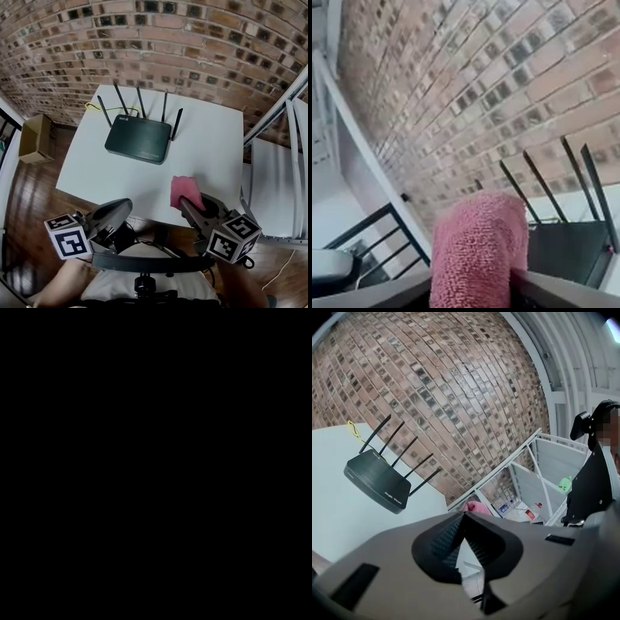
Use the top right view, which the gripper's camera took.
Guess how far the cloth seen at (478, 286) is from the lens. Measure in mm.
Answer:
72 millimetres.
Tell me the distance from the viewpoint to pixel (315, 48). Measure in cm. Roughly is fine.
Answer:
180 centimetres.
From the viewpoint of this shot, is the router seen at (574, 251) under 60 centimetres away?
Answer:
Yes.
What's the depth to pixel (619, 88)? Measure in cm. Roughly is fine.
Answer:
41 centimetres.
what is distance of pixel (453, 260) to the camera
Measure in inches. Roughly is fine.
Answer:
3 inches.
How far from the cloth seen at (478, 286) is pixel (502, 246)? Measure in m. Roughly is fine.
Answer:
0.02 metres.
